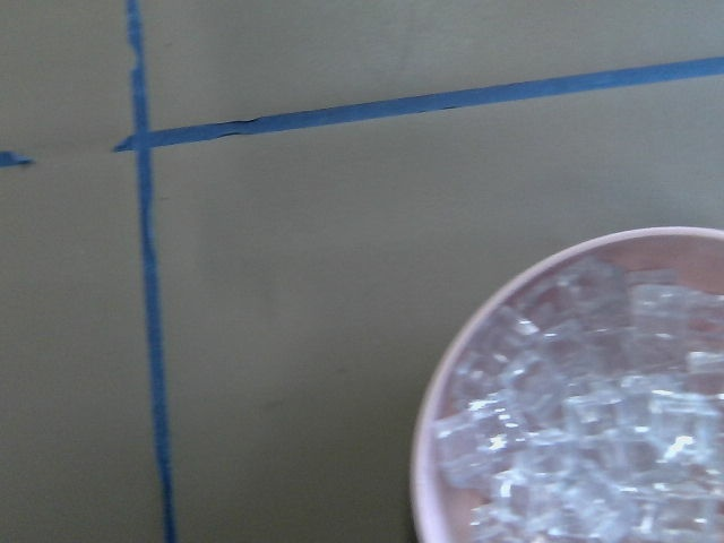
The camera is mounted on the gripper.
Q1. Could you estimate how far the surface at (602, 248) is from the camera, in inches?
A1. 8.7 in

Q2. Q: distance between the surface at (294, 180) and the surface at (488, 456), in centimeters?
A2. 19.2 cm

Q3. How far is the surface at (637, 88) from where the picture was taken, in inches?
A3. 12.2 in

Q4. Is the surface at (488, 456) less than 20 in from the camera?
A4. Yes

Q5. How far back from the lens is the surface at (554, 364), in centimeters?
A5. 25.6 cm

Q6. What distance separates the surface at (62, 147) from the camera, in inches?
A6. 13.2 in

